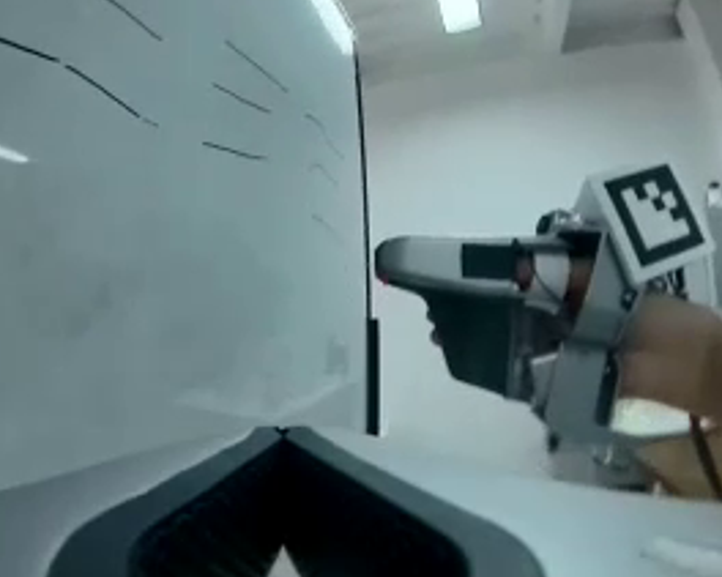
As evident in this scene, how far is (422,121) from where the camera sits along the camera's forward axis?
9.594 feet

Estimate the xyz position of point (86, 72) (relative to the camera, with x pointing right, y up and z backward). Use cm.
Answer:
(-16.3, 12.9, -18.9)

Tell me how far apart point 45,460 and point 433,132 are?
3.079 m

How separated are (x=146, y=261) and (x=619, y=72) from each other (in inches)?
140.53

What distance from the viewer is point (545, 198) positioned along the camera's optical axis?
108.34 inches

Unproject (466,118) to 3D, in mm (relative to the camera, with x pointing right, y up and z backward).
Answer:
(804, 1200, -2878)

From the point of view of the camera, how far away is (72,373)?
19.1 cm

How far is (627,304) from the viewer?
225 mm

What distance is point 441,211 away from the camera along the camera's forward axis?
2.853 metres

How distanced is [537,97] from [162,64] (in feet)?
10.412

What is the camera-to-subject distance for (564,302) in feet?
0.768

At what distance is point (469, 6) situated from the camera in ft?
6.259

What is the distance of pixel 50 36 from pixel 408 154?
293.0 centimetres

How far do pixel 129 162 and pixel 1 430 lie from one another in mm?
176

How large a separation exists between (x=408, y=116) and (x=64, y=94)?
305.2cm

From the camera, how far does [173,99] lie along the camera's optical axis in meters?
0.267

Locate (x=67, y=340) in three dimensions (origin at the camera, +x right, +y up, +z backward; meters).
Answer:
(-0.155, -0.034, -0.188)

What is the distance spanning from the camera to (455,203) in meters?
2.845
